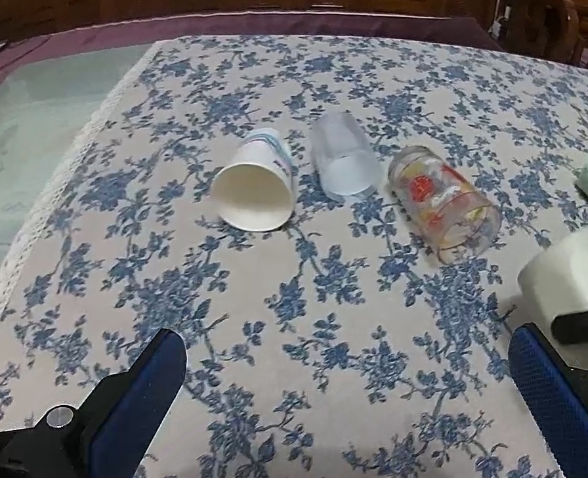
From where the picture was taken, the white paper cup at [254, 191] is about 33.7 centimeters away.
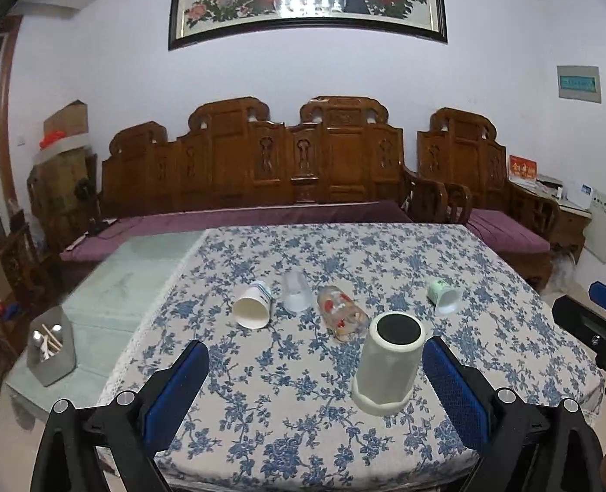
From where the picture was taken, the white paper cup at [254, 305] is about 46.9 centimeters away.
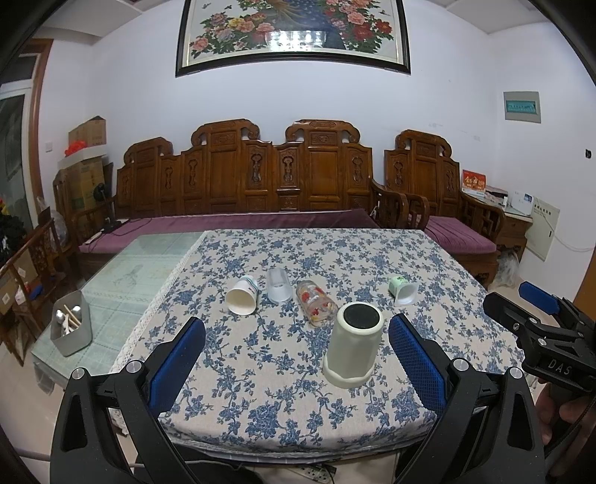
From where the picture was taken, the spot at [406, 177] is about 151.9 centimeters away.
